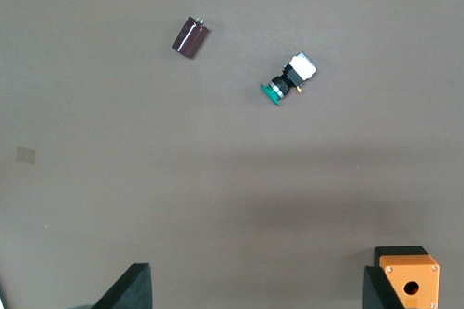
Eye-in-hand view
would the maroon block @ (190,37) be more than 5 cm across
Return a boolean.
false
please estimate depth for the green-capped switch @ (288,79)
about 50.9 cm
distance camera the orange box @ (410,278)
about 51.2 cm
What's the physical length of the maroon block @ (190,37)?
about 5.3 cm
